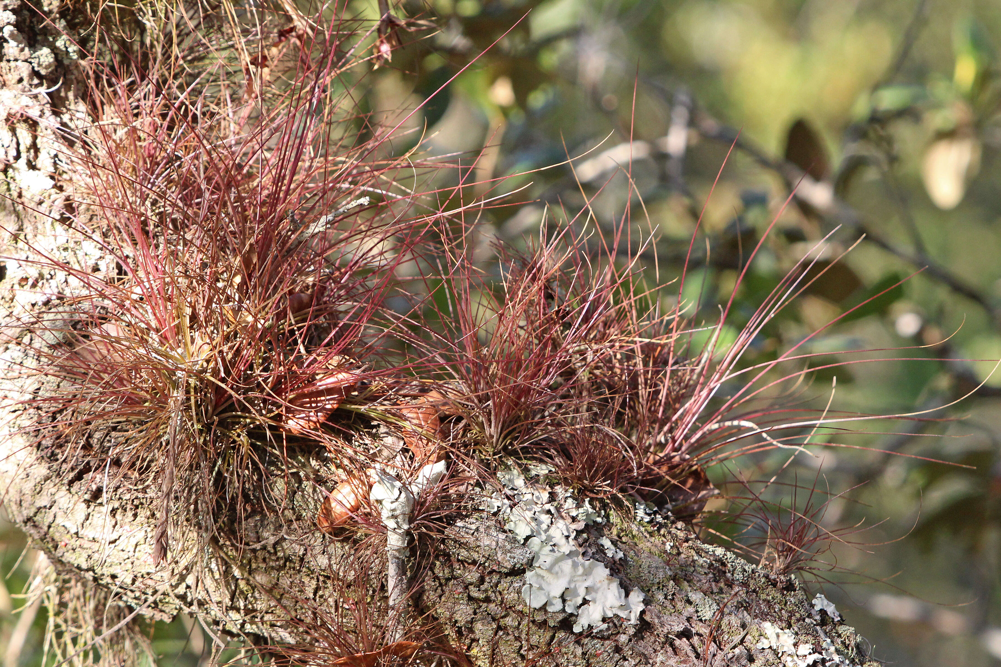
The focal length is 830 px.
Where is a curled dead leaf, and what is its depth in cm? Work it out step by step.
Position in the image: (317, 401)
Edge pixels: (282, 427), (355, 373)
Size in the image = √((355 − 282)² + (427 − 373)²) = 91 px
Actual size ≈ 5.1 cm
Depth = focal length × actual size / size in the image = 830 × 5.1 / 91 = 46.5 cm
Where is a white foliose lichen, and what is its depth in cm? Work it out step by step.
Position in the image: (563, 552)
Edge pixels: (504, 470), (631, 622)
Size in the image = √((631 − 504)² + (622 − 470)²) = 198 px
Actual size ≈ 10.7 cm
Depth = focal length × actual size / size in the image = 830 × 10.7 / 198 = 44.9 cm
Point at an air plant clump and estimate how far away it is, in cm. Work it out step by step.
Position in the image: (790, 528)
Edge pixels: (730, 512), (868, 546)
Size in the image = √((868 − 730)² + (546 − 512)²) = 142 px
Actual size ≈ 9.0 cm
Depth = focal length × actual size / size in the image = 830 × 9.0 / 142 = 52.6 cm
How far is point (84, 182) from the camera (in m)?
0.516
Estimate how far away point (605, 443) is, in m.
0.483
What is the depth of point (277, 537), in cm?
46.0
